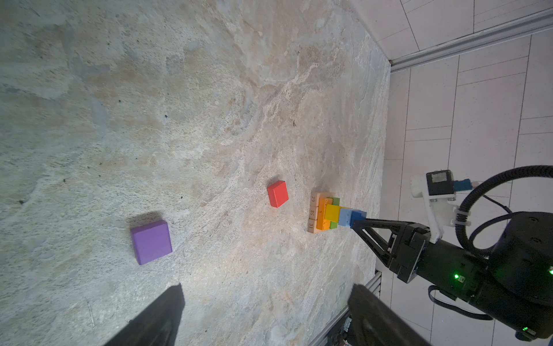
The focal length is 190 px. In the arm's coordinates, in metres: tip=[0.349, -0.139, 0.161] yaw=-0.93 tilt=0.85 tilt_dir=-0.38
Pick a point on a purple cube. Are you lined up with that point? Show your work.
Purple cube: pixel (150, 236)
Spot straight below the gripper: (168, 233)
Error right in the picture: about -0.015 m
Error up in the picture: about 0.001 m
Picture right, in the arm's axes = (cos(yaw), sin(yaw)) = (cos(-0.93), sin(-0.93)) = (0.598, -0.802)
Picture up, in the arm's axes = (-sin(yaw), cos(yaw)) = (0.802, 0.598)
Move = error right * picture right + error up * picture up = -0.015 * (0.598, -0.802) + 0.001 * (0.802, 0.598) = (-0.008, 0.013) m
Target = tip + move = (0.349, -0.139) + (-0.008, 0.013) = (0.341, -0.126) m
Length of the move = sqrt((-0.008)^2 + 0.013^2) = 0.015 m
Lined up (within 0.02 m)? 0.015 < 0.02, so yes
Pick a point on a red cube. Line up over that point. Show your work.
Red cube: pixel (277, 190)
Spot straight below the gripper: (168, 233)
Error right in the picture: about 0.157 m
Error up in the picture: about 0.029 m
Picture right, in the arm's axes = (cos(yaw), sin(yaw)) = (cos(-0.93), sin(-0.93)) = (0.598, -0.802)
Picture up, in the arm's axes = (-sin(yaw), cos(yaw)) = (0.802, 0.598)
Move = error right * picture right + error up * picture up = 0.157 * (0.598, -0.802) + 0.029 * (0.802, 0.598) = (0.117, -0.109) m
Target = tip + move = (0.349, -0.139) + (0.117, -0.109) = (0.466, -0.248) m
Length of the move = sqrt(0.117^2 + (-0.109)^2) = 0.160 m
Lined up to begin with (within 0.02 m)? 0.160 >= 0.02, so no
